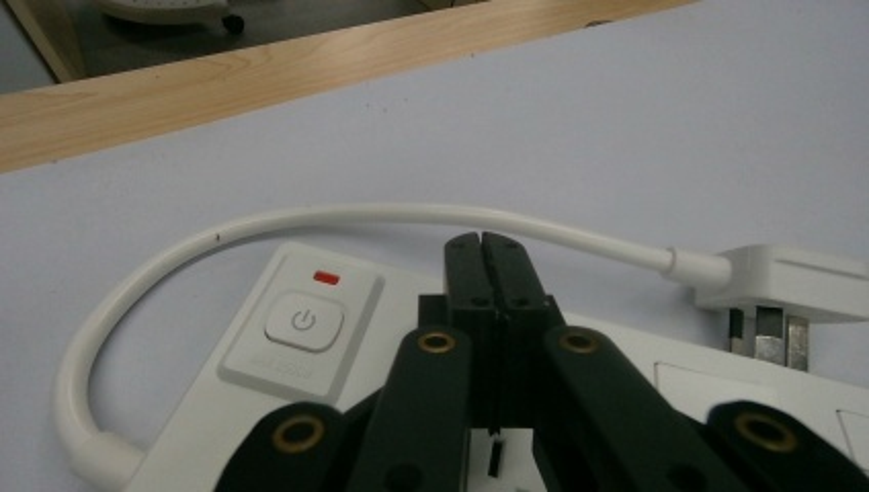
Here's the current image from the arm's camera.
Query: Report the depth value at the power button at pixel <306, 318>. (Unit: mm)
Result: 109
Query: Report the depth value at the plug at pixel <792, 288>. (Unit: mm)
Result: 122
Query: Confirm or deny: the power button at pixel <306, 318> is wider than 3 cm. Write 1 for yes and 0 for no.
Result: 0
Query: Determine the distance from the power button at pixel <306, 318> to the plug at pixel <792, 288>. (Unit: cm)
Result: 13.2
